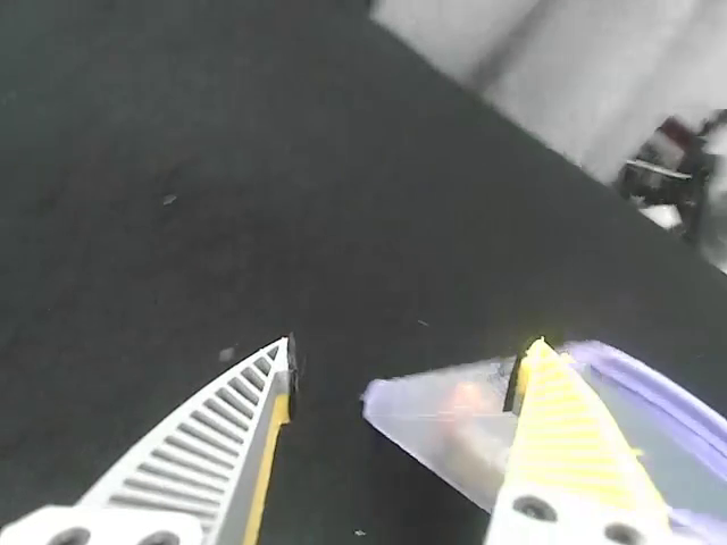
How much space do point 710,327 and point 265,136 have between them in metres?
0.34

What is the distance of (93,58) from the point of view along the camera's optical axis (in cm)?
34.6

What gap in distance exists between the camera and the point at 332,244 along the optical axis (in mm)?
322

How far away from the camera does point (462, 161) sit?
0.37m

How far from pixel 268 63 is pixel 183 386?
230 mm

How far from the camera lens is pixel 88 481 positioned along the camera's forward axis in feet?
0.84

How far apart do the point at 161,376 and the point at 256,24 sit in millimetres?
260

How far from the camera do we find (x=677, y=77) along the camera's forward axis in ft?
1.86

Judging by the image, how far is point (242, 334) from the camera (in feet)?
0.95

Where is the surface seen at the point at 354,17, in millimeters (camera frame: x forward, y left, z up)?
(403, -4, 193)

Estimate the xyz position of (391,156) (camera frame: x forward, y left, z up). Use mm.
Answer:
(357, -28, 76)

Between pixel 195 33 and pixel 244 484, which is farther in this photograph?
pixel 195 33

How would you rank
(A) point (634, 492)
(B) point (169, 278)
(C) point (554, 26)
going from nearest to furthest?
(A) point (634, 492)
(B) point (169, 278)
(C) point (554, 26)

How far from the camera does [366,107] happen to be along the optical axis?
36.9 cm

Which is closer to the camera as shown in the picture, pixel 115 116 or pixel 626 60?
pixel 115 116

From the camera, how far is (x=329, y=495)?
10.62 inches

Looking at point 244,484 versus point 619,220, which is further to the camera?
point 619,220

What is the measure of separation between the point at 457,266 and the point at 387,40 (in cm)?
19.0

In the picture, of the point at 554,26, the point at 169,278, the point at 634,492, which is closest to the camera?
the point at 634,492

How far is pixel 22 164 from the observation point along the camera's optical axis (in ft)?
1.01

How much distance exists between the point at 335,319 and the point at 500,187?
6.19 inches

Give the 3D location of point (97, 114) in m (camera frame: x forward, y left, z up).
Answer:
(0.330, 0.161, 0.096)

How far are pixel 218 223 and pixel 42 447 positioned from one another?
0.488ft
